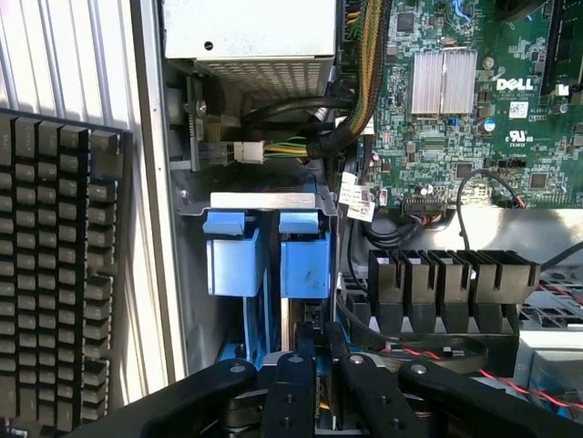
Input: Depth of the disk at pixel [305, 270] from the viewer, in centimeters? No need to be exact. Leave out the unit.
Output: 16
Input: Judging by depth only, is the spot at [475, 160] nearer to the viewer than the power supply at pixel [246, 33]? True or false?
Output: false
Input: Tell me the distance from the viewpoint to the spot at [491, 367]. Use centimeters. No need to be exact. Leave out the unit.
Output: 23
Input: Find out if the green motherboard at pixel [455, 100] is farther than 60 cm from the camera
True or false?
Output: false
Input: Quick check: how far is the power supply at pixel [246, 33] from the disk at pixel [305, 270], in centimeters? No need to be exact. Leave out the unit.
Output: 10
